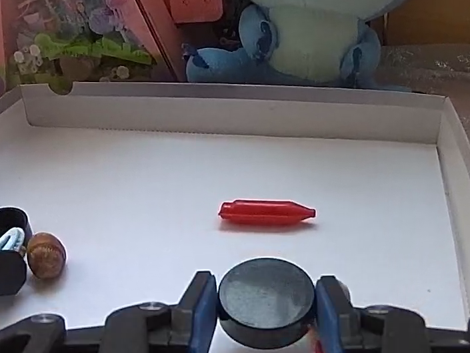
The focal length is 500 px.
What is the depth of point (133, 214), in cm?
24.8
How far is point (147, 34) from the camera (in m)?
0.326
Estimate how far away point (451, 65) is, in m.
0.371
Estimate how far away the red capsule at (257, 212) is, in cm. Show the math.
Actual span: about 4.6 cm
Endpoints: (218, 212), (315, 214)
Span in the image = sqrt((315 - 218)^2 + (214 - 212)^2) = 97 px
Depth = focal length * actual span / span in the image = 500 * 4.6 / 97 = 23.7 cm
